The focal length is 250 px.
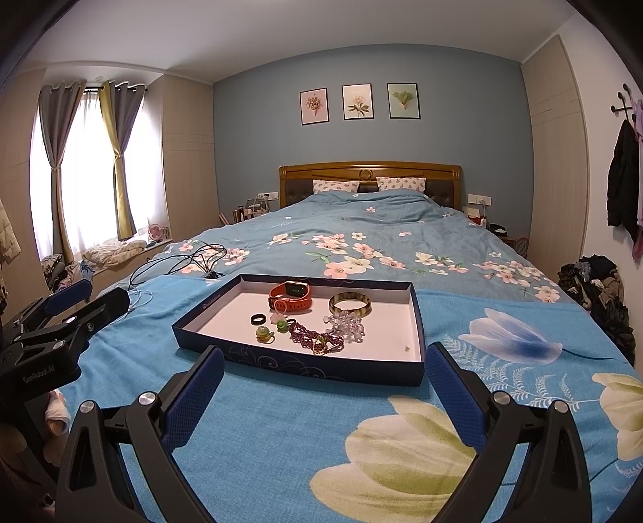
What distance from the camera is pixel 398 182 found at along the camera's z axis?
194.3cm

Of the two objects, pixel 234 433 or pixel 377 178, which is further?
pixel 377 178

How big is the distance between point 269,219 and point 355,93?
1600mm

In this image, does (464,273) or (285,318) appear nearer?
(285,318)

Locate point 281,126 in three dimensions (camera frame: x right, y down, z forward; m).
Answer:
(-0.449, -1.633, 2.258)

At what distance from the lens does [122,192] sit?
1762 mm

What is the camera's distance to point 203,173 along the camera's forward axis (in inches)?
98.35

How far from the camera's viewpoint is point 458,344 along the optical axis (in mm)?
261

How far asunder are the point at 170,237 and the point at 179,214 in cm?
27.9

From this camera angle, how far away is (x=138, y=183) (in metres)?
1.943

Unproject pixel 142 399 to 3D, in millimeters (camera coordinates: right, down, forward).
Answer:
(-61, 41, 59)

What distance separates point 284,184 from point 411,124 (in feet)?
4.680

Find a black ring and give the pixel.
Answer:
[257,319]

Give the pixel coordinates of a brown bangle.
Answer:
(349,305)

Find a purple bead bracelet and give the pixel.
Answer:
[311,335]

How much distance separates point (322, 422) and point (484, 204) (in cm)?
250.3

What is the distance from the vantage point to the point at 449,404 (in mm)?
79

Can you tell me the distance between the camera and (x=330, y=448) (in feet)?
0.525

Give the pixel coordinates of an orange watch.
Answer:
(290, 297)

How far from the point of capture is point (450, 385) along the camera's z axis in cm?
8.1

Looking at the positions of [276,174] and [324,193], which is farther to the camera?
[276,174]

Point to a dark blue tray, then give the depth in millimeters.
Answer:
[305, 368], 233 millimeters
